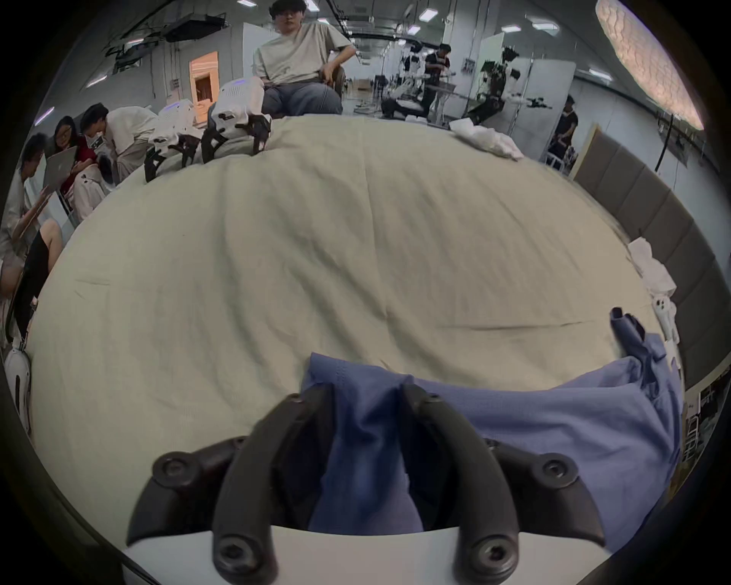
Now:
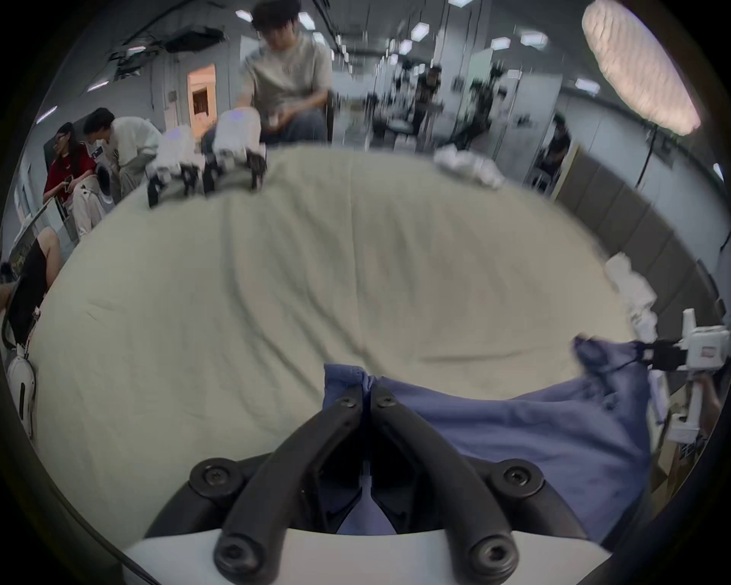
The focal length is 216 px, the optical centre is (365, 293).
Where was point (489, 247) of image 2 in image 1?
[519, 210]
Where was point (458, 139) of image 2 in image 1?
[471, 117]
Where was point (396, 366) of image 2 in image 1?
[431, 336]
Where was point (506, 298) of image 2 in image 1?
[545, 262]
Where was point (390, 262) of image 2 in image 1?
[414, 214]
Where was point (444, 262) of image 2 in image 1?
[476, 219]
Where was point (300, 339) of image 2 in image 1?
[300, 299]
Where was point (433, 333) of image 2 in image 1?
[474, 295]
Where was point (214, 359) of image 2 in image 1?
[189, 328]
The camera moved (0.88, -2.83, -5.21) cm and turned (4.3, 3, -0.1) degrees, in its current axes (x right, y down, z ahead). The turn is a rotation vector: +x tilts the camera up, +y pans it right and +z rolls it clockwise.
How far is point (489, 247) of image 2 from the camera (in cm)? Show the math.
Same point in image 1: (519, 210)
Lens distortion: too large to triangulate
Depth ~ 35.3 cm
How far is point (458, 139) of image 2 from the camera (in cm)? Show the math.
Same point in image 1: (471, 117)
Lens distortion: too large to triangulate
Depth ~ 196.6 cm
